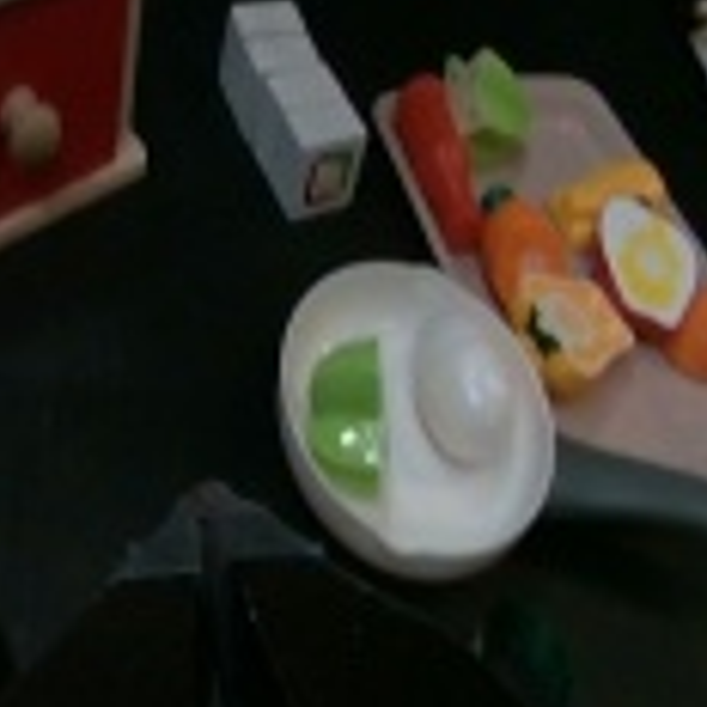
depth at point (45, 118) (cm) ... 37
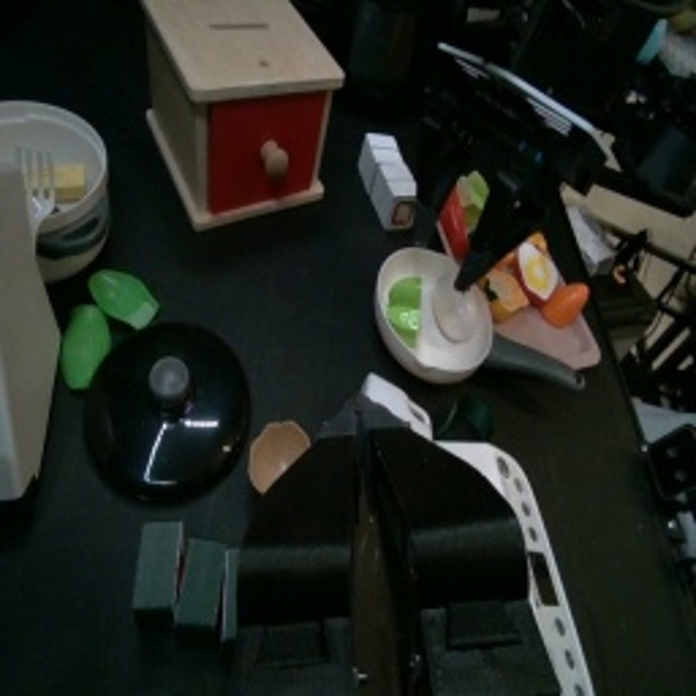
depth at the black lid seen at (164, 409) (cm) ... 27
